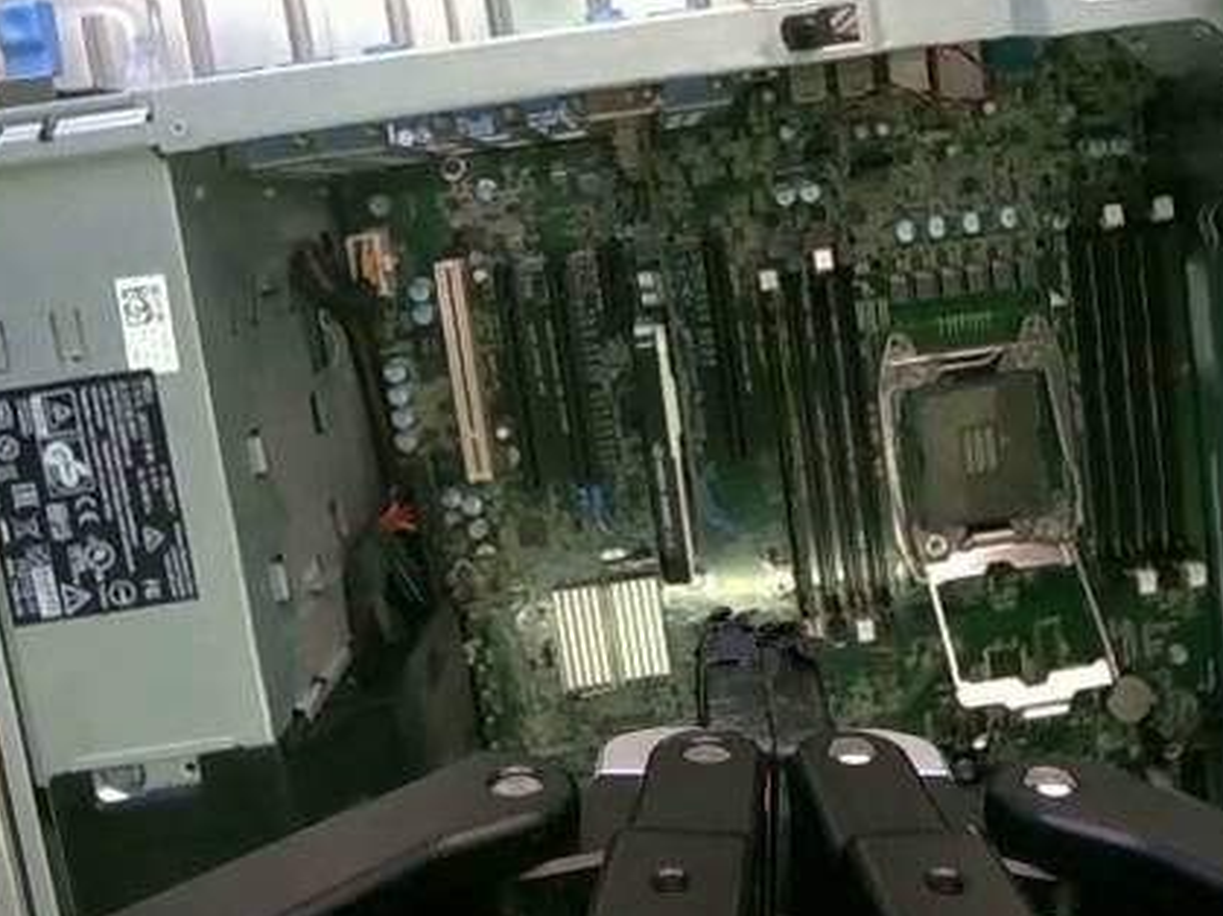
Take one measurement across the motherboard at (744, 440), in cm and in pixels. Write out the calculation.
True size ≈ 32.2 cm
Opposite edges: (387, 468), (1193, 407)
Apparent size = √((1193 - 387)² + (468 - 407)²) = 808 px
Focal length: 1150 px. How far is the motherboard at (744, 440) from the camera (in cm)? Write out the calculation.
Depth = focal length × true size / apparent size = 1150 × 32.2 / 808 = 45.8 cm
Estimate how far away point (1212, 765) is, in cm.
48.2
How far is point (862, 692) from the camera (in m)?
0.469
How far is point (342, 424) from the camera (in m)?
0.419
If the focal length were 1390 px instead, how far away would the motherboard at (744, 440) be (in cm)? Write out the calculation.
Depth = focal length × true size / apparent size = 1390 × 32.2 / 808 = 55.4 cm
